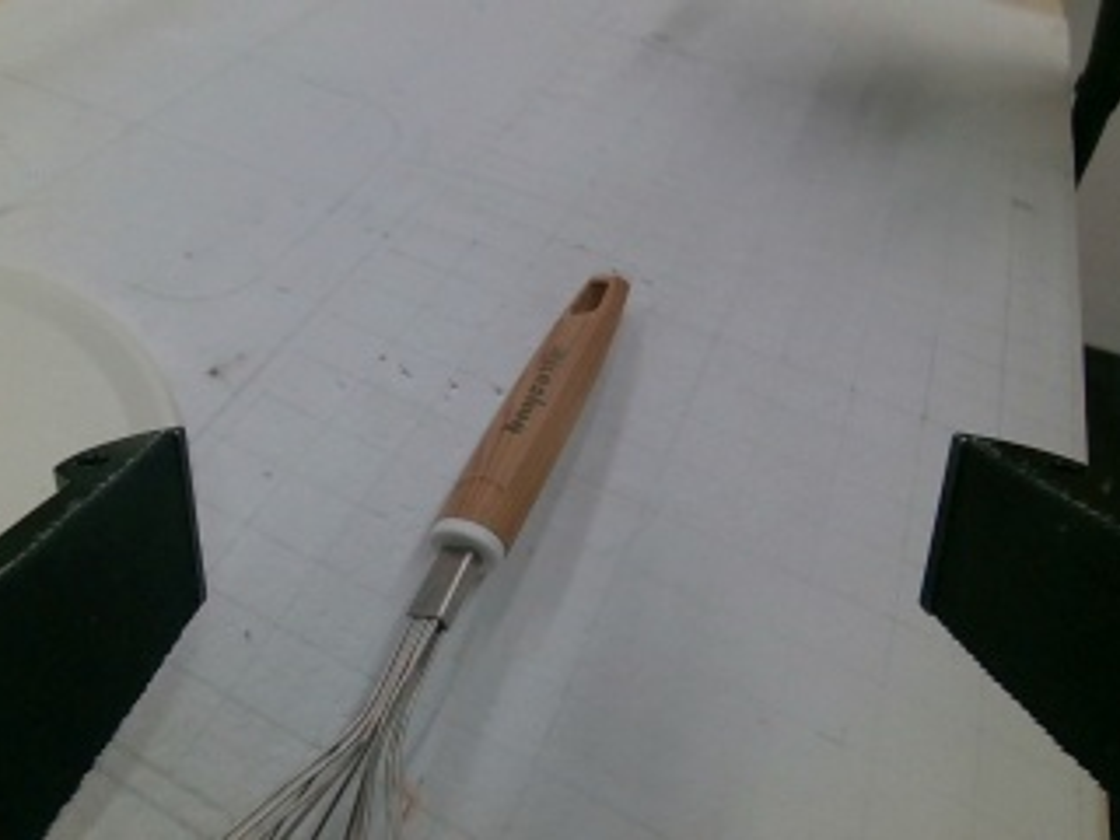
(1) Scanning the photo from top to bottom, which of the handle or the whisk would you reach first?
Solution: the handle
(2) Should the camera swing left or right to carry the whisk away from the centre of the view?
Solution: right
